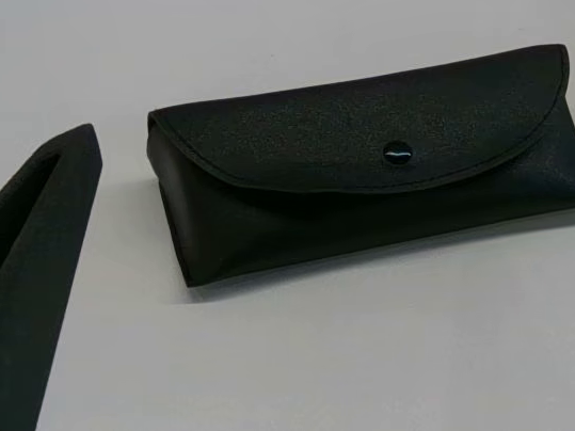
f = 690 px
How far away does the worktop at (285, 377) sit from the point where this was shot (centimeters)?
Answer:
22.5
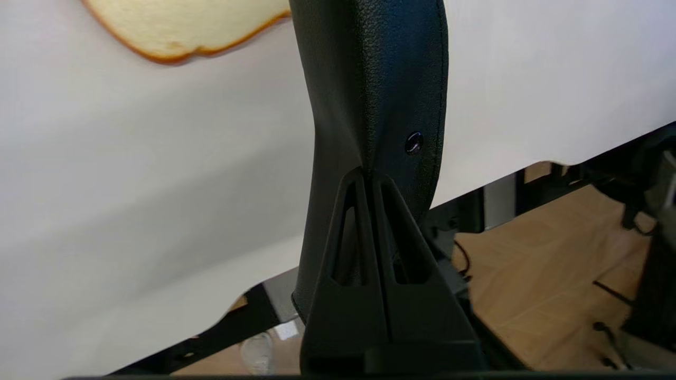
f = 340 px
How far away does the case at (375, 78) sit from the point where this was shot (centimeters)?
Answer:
10.3
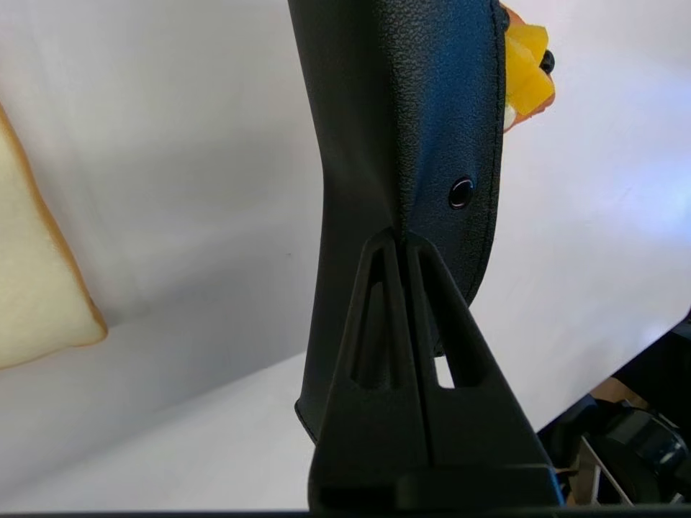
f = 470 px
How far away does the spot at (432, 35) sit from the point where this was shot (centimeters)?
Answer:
10.0
